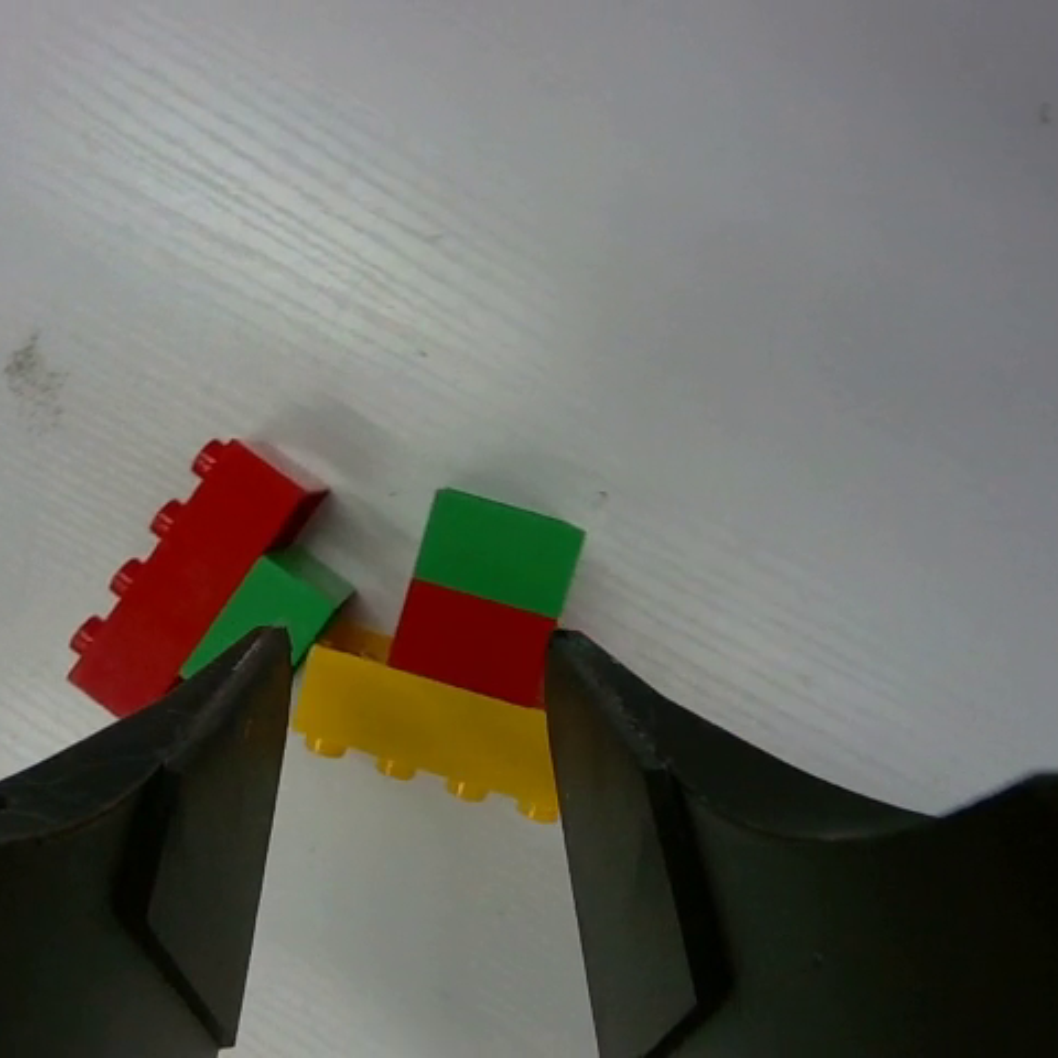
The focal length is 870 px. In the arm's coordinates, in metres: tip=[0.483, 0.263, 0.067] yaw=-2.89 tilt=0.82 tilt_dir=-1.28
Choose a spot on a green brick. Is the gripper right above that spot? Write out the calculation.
Green brick: at (501, 552)
Spot straight below the gripper: (422, 621)
Offset right in the picture ≈ 0.016 m
Offset up in the picture ≈ 0.014 m
Picture right, in the arm's axes = (cos(yaw), sin(yaw)) = (cos(-2.89), sin(-2.89)) = (-0.969, -0.249)
Picture up, in the arm's axes = (-sin(yaw), cos(yaw)) = (0.249, -0.969)
Move = offset right * picture right + offset up * picture up = 0.016 * (-0.969, -0.249) + 0.014 * (0.249, -0.969) = (-0.012, -0.018) m
Goal = tip + move = (0.483, 0.263) + (-0.012, -0.018) = (0.471, 0.245) m
Length of the move = sqrt((-0.012)^2 + (-0.018)^2) = 0.022 m
Lined up (within 0.02 m)? 0.022 >= 0.02, so no
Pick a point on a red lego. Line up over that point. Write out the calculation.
Red lego: at (252, 501)
Spot straight below the gripper: (422, 621)
Offset right in the picture ≈ -0.035 m
Offset up in the picture ≈ 0.025 m
Picture right, in the arm's axes = (cos(yaw), sin(yaw)) = (cos(-2.89), sin(-2.89)) = (-0.969, -0.249)
Picture up, in the arm's axes = (-sin(yaw), cos(yaw)) = (0.249, -0.969)
Move = offset right * picture right + offset up * picture up = -0.035 * (-0.969, -0.249) + 0.025 * (0.249, -0.969) = (0.040, -0.016) m
Goal = tip + move = (0.483, 0.263) + (0.040, -0.016) = (0.523, 0.247) m
Length of the move = sqrt(0.040^2 + (-0.016)^2) = 0.043 m
Already lined up (within 0.02 m)? 0.043 >= 0.02, so no
